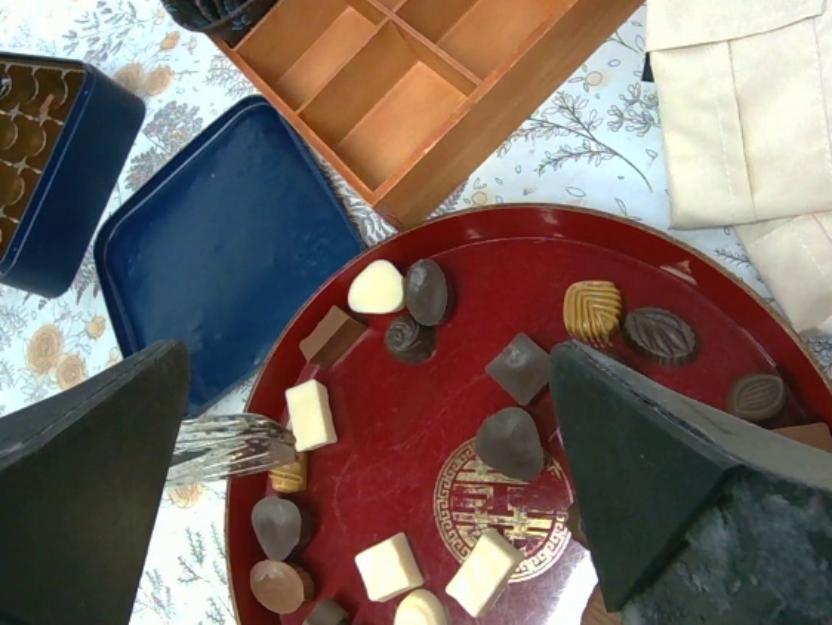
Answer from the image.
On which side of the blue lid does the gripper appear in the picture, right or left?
Right.
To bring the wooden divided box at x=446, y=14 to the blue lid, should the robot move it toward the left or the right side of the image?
Left.
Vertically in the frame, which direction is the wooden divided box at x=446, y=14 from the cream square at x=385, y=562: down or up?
Up.
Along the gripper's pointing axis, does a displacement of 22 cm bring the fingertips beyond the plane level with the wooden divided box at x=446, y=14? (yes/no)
No.
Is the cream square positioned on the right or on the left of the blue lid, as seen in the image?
Right.
